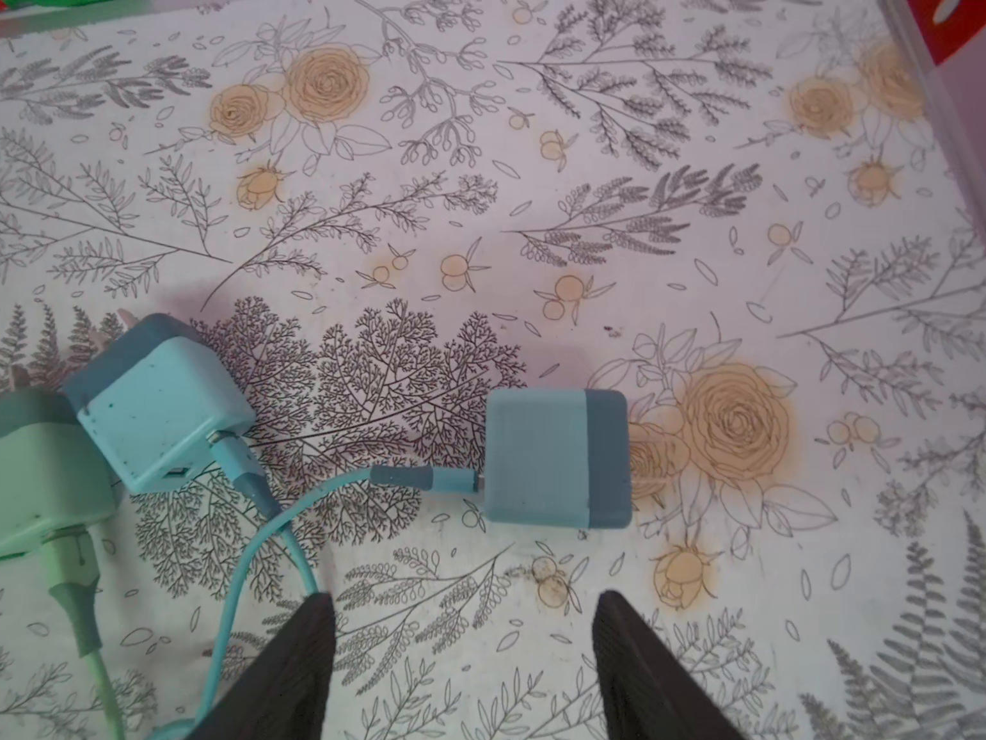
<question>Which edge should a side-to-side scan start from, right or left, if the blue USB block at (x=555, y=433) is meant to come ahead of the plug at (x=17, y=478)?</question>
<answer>right</answer>
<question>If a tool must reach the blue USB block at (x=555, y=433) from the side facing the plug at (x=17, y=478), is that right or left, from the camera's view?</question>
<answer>left</answer>
